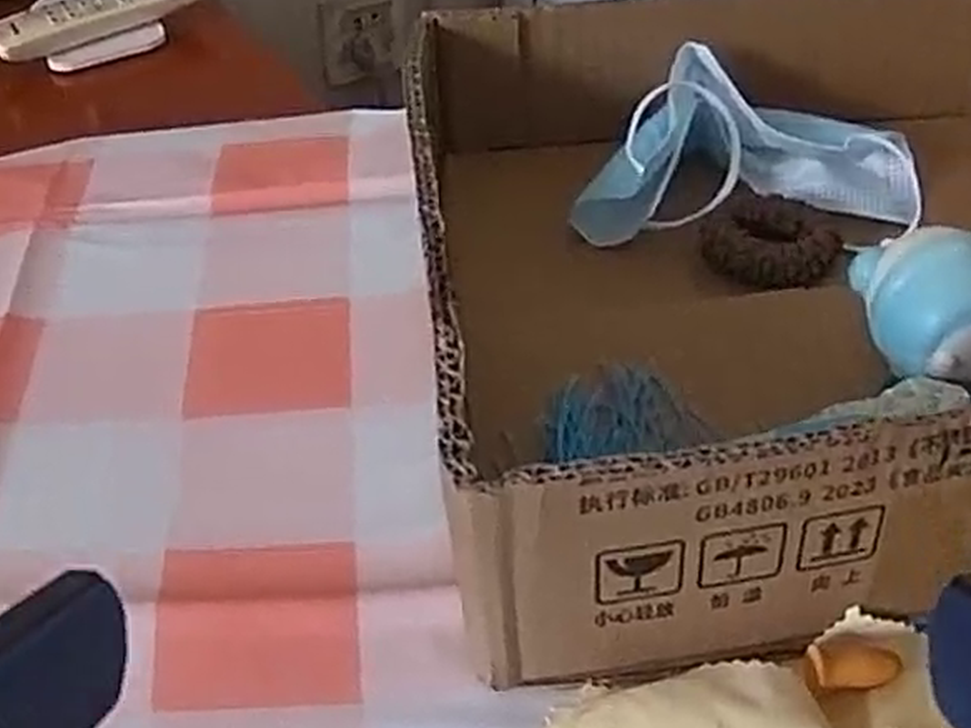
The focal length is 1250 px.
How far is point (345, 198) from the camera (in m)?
0.48
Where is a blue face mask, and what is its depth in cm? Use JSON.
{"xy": [760, 155], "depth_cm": 44.5}
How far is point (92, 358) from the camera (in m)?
0.40
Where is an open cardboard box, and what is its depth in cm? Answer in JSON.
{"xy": [507, 240], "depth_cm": 43.4}
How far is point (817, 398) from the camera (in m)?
0.36
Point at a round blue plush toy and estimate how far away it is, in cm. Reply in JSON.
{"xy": [935, 303], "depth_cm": 33.6}
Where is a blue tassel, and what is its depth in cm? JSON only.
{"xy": [619, 419], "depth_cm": 34.7}
